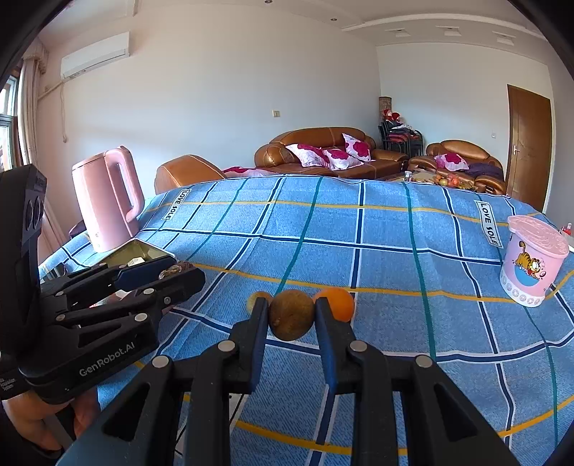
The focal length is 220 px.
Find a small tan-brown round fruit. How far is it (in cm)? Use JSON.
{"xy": [291, 311], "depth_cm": 10.9}
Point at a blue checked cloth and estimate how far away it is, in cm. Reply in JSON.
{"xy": [409, 248], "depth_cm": 26.5}
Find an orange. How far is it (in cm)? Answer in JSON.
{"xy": [341, 303], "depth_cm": 17.9}
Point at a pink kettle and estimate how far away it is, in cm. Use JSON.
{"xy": [108, 211], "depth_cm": 35.4}
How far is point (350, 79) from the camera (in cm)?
284.3
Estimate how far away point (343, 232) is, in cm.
30.7
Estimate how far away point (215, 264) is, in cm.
28.7
